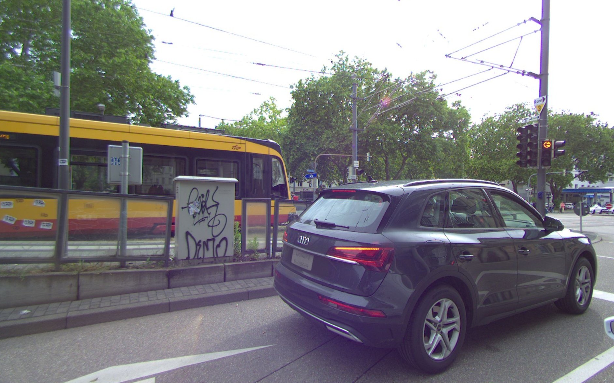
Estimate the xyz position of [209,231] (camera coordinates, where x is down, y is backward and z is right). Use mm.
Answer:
(571, -4725, -1434)

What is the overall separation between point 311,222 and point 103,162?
2949 mm

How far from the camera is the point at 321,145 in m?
45.0

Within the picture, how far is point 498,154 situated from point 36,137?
272 feet

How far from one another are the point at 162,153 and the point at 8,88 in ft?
57.3

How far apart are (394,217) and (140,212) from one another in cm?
881

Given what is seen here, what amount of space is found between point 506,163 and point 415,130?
124 ft

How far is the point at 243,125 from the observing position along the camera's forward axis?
223 ft

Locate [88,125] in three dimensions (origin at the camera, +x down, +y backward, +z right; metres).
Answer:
(-1.73, -8.84, -6.00)

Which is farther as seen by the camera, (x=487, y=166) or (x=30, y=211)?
(x=487, y=166)

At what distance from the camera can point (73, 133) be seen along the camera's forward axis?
8654 millimetres

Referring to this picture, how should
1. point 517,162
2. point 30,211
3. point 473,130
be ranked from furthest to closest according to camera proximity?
point 473,130 → point 517,162 → point 30,211

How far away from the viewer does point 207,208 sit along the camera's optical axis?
473 centimetres

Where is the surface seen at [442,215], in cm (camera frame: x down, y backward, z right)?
(22, -299, 127)

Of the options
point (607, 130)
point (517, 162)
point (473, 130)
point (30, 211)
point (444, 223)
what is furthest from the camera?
point (473, 130)

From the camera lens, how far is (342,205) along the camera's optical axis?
4147 millimetres

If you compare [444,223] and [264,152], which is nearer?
[444,223]

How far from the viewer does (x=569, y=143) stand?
6134 centimetres

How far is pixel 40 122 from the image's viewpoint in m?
8.35

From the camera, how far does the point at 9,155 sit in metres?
9.39

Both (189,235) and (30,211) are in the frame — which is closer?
(189,235)

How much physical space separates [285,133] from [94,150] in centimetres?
3674

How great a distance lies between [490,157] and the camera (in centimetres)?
7440
